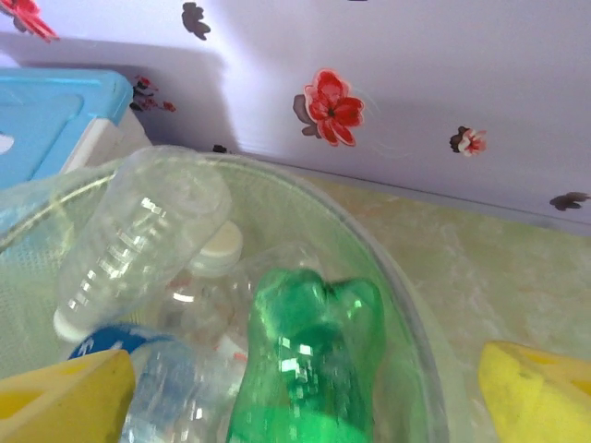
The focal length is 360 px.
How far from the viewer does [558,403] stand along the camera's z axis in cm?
6.6

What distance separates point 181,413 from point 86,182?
0.463 ft

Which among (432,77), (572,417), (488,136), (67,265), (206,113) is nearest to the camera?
(572,417)

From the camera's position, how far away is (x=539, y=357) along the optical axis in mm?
80

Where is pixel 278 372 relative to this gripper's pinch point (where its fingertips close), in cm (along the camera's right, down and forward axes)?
(-0.9, 2.2, 4.7)

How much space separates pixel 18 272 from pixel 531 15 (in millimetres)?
387

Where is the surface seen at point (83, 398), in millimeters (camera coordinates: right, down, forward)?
(-45, 37, 74)

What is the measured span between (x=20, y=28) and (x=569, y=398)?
0.675 meters

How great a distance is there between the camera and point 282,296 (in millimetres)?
151

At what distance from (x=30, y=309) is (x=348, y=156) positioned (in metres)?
0.383

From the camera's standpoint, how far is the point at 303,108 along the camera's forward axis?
0.437m

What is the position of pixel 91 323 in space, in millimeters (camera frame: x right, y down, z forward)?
(-117, 57, 202)

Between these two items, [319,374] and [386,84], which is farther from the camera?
[386,84]

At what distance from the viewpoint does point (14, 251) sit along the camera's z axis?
21.0cm

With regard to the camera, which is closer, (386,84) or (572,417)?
(572,417)

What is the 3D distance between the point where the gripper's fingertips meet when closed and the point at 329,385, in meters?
0.050

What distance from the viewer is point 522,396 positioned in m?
0.076

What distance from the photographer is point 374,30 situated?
1.035ft

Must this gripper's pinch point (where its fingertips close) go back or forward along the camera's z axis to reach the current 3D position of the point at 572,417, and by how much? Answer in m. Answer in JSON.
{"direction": "back", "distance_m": 0.030}

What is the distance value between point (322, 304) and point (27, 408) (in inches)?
4.02

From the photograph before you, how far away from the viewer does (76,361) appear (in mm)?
83

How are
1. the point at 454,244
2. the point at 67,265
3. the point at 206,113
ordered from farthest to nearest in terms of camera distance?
the point at 206,113
the point at 454,244
the point at 67,265

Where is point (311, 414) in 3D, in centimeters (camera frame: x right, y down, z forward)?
(0.5, 7.0, 13.1)

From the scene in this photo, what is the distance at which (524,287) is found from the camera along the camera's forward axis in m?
0.402

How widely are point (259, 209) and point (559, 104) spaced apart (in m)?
0.294

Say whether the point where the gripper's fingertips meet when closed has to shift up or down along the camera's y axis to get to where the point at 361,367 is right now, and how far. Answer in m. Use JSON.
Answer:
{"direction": "down", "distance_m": 0.022}

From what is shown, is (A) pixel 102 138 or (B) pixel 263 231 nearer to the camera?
(B) pixel 263 231
